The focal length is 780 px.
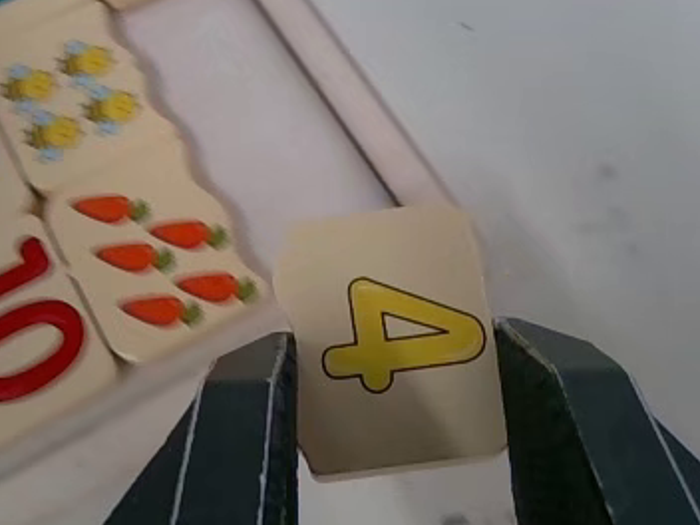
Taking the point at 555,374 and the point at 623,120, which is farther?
the point at 623,120

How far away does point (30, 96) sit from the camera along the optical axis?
0.474 ft

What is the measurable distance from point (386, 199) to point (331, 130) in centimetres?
1.7

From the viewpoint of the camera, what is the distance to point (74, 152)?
141 mm

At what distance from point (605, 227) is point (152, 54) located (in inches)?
3.63

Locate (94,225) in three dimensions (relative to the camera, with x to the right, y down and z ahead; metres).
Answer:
(-0.045, -0.006, 0.136)

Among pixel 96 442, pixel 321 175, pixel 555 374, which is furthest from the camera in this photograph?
pixel 321 175

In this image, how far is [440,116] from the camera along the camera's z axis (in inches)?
5.96

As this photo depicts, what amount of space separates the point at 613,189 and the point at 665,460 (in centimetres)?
8.7

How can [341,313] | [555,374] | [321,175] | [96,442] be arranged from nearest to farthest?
[555,374] → [341,313] → [96,442] → [321,175]

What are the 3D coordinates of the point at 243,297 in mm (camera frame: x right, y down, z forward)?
(-19, 6, 133)

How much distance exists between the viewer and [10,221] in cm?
13.5

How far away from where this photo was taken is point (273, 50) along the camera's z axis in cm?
15.4

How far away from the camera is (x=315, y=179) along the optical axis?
144mm

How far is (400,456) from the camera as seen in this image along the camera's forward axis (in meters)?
0.098

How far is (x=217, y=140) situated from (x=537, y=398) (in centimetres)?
8.4

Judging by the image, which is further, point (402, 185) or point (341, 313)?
point (402, 185)

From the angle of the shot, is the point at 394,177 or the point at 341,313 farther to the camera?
the point at 394,177

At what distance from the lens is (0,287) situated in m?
0.129

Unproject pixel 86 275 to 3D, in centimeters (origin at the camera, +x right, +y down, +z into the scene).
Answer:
(-4.6, 0.2, 13.2)

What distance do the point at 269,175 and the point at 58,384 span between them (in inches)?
2.05

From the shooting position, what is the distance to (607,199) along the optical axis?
147mm

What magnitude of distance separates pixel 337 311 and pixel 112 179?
60 millimetres
